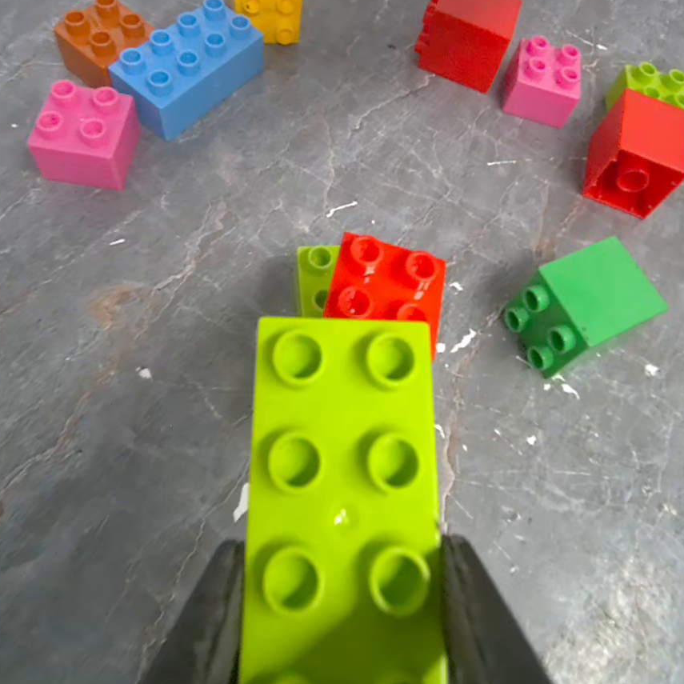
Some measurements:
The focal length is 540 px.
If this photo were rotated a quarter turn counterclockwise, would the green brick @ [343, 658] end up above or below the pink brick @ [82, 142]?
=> above
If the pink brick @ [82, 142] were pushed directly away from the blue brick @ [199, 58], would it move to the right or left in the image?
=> left
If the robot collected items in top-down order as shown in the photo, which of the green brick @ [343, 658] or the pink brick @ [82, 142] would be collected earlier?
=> the pink brick
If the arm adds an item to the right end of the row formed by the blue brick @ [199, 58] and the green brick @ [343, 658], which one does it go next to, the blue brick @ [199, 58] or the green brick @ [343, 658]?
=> the green brick
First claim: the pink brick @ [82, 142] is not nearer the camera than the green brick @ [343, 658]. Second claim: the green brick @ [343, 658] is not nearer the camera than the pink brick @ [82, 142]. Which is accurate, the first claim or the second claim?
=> the first claim
